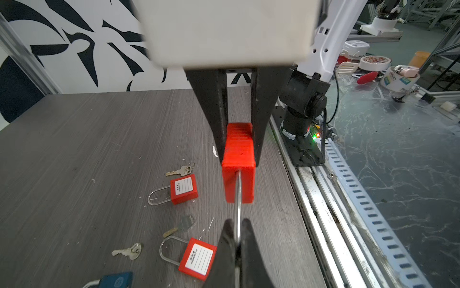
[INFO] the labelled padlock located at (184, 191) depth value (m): 0.289
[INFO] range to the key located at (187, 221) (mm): 272
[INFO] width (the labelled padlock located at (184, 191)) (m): 0.034
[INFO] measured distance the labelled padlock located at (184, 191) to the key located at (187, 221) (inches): 1.8
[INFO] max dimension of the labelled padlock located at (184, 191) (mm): 96
